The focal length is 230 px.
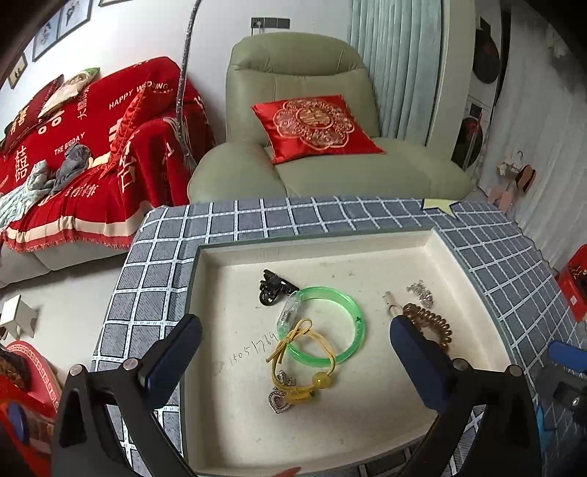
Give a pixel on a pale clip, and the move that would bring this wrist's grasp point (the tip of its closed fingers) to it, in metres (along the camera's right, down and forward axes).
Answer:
(390, 305), offset (0.095, 0.020, 0.079)

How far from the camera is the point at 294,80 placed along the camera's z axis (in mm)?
853

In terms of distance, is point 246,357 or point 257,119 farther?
point 257,119

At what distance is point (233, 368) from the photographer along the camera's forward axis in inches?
6.44

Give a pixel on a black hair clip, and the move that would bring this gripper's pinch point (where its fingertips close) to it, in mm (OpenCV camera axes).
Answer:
(273, 290), offset (-20, 1, 75)

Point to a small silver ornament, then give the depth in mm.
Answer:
[420,293], 214 mm

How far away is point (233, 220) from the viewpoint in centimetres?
31.0

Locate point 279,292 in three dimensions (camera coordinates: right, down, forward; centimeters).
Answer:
(-1.7, 4.0, 21.8)

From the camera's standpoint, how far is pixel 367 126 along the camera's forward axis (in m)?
1.007

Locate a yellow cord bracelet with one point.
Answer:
(298, 362)

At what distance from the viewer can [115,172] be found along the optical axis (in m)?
0.626

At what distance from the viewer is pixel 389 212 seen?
0.338 m

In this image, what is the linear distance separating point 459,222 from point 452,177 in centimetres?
44.9

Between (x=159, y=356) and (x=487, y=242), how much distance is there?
46.0 cm

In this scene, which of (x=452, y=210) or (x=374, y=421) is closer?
(x=374, y=421)

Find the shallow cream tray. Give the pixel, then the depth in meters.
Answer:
[204, 278], 0.220 meters

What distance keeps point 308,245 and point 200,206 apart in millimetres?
193

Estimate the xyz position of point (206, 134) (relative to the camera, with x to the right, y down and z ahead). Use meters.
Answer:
(-0.520, -0.677, 1.122)

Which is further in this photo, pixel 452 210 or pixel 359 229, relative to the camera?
pixel 452 210

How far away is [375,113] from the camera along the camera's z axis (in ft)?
3.318

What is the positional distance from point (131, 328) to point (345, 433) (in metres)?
0.219

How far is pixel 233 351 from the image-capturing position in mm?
175

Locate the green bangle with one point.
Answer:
(325,325)
